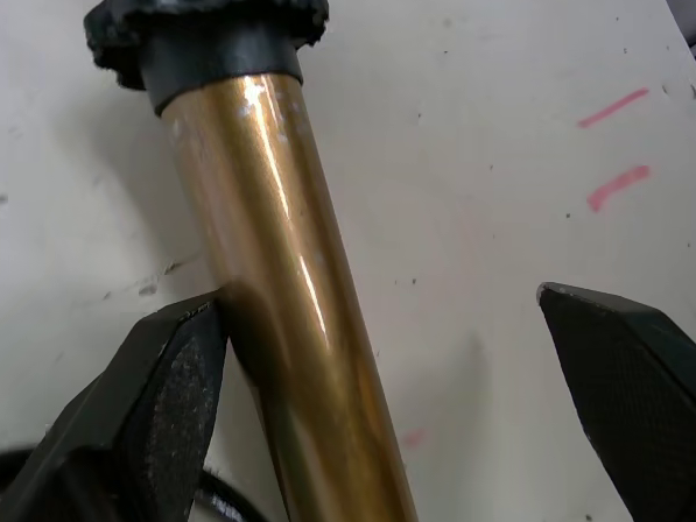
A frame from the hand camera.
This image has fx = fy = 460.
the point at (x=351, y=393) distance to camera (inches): 3.5
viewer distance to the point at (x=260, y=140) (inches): 3.3
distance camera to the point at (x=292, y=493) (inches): 3.7
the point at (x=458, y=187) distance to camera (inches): 4.9
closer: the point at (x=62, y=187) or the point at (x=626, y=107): point at (x=62, y=187)
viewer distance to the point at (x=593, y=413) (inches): 3.2
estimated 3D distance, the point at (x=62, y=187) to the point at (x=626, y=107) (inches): 6.2
